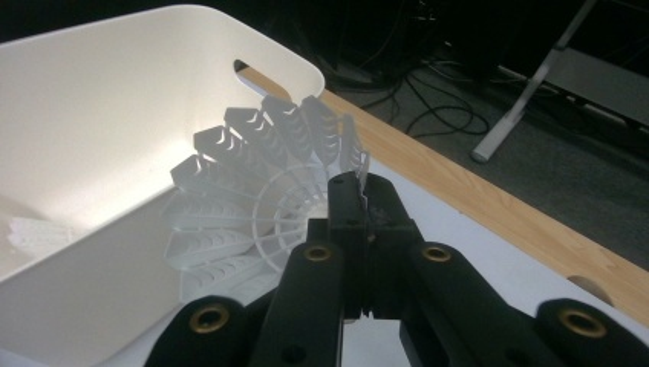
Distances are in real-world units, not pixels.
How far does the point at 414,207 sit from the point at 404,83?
4.842ft

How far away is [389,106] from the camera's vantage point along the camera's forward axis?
157.0 centimetres

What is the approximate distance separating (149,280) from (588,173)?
5.664 feet

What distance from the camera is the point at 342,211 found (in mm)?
87

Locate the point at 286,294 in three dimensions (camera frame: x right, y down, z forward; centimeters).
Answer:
(-0.7, 2.0, 6.0)

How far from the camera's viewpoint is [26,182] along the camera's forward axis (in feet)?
0.947

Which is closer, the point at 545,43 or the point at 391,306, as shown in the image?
the point at 391,306

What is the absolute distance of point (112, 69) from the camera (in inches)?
11.47

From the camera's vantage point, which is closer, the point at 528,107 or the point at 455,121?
the point at 455,121

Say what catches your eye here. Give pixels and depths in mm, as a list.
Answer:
- white plastic shuttlecock [253, 184]: 157 mm
- white bin [100, 100]: 298 mm
- wooden strip [475, 191]: 431 mm

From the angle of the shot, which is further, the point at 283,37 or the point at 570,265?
the point at 283,37

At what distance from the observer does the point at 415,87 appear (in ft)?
5.553

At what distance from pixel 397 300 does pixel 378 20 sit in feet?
4.797

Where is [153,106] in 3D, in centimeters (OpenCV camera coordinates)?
(-17.5, -7.9, 34.2)

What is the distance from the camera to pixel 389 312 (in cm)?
7.7

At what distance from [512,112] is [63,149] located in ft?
5.456

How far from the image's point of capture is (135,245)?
0.178 meters

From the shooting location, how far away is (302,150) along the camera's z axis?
162 millimetres
